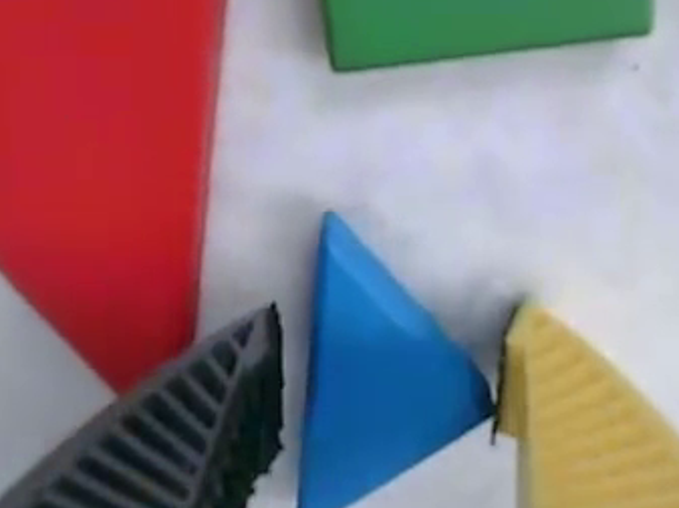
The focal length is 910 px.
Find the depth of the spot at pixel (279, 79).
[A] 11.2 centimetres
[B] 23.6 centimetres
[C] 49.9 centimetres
A

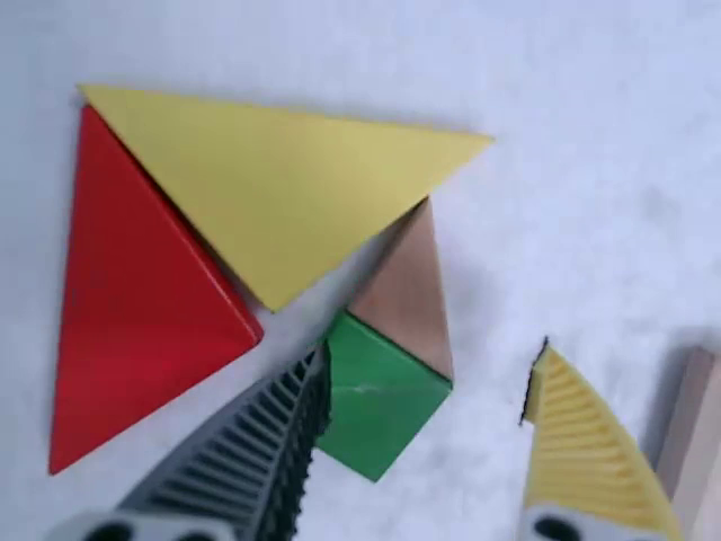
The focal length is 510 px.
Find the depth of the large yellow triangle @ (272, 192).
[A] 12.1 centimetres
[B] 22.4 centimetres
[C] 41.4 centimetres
A

